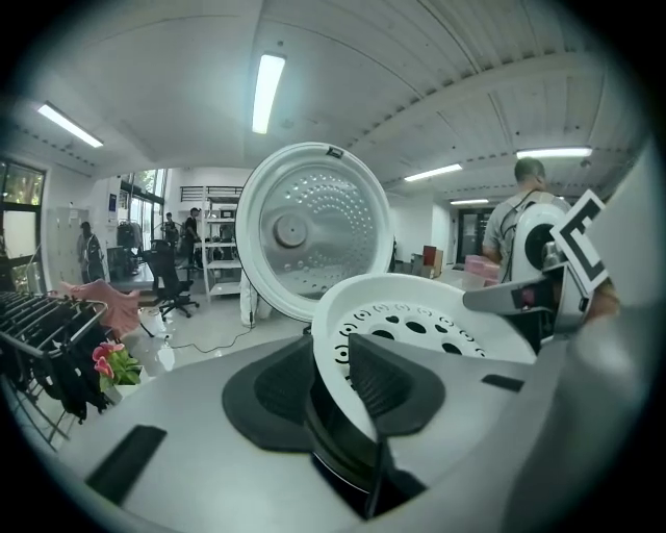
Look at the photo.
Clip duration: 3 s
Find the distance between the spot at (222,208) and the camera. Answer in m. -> It's about 2.40 metres away.
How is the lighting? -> The room is brightly lit by long ceiling lights, with dark corners around the fisheye view.
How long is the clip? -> The clip lasts 3 seconds.
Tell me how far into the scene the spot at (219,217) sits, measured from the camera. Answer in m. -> Around 2.41 metres.
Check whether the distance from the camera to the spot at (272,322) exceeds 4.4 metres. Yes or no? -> No.
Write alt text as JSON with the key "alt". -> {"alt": "Fisheye view of a gripper in front of an open white appliance with a round perforated lid, in a bright workshop"}
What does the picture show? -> A fisheye camera view shows a gripper near a white round appliance with its lid open, in a bright room with shelves, a clothes rack and several people.
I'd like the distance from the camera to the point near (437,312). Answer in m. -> Looks like 0.17 metres.
